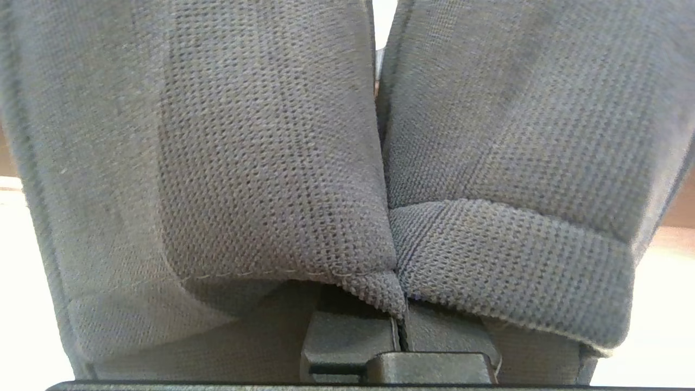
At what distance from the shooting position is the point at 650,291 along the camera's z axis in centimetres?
89.8

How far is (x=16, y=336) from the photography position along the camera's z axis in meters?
0.681

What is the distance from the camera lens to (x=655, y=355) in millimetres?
778

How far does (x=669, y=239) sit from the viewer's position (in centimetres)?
103.2

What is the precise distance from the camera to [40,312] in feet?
2.351
